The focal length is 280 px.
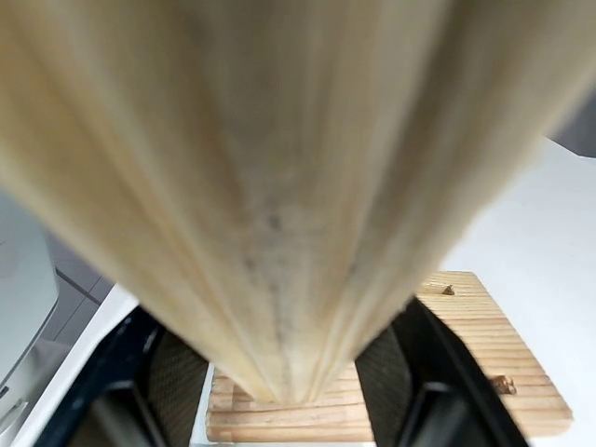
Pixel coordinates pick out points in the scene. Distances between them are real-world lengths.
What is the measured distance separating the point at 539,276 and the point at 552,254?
5.1cm

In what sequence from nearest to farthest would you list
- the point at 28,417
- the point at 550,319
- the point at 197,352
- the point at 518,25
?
1. the point at 518,25
2. the point at 197,352
3. the point at 28,417
4. the point at 550,319

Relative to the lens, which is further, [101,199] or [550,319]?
[550,319]

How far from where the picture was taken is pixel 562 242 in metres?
0.342

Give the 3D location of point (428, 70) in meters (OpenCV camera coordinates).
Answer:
(0.019, -0.024, 0.039)

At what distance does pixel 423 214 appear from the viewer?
0.157ft

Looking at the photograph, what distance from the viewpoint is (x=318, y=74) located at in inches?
1.52

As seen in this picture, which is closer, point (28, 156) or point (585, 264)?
point (28, 156)

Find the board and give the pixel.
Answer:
[489,372]

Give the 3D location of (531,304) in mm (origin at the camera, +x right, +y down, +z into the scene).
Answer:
(229, 62, 270)

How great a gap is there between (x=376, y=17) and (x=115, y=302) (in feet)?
0.979

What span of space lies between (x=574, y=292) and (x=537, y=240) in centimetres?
8.2

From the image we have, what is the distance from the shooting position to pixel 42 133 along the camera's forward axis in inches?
1.90

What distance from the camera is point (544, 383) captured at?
15.3cm

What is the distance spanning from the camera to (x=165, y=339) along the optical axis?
6.1cm

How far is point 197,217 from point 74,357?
0.837 feet

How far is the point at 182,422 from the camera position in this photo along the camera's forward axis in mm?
71

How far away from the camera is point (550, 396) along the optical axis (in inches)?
5.80
